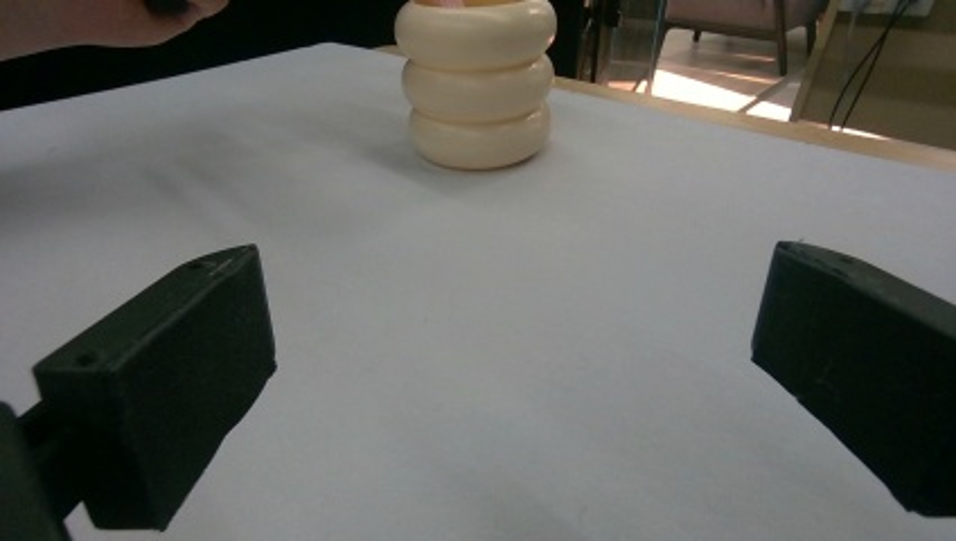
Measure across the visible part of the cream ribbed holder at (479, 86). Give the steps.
Actual size ≈ 9.7 cm
Opposite edges: (402, 85), (551, 85)
Apparent size = 551 - 402 = 149 px
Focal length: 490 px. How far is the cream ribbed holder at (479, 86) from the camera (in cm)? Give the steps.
Distance = focal length × actual size / apparent size = 490 × 9.7 / 149 = 31.9 cm
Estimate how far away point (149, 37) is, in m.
0.307
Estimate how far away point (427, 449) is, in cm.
16.3
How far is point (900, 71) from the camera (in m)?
1.148
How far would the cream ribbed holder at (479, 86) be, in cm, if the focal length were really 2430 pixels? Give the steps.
Distance = focal length × actual size / apparent size = 2430 × 9.7 / 149 = 158.2 cm
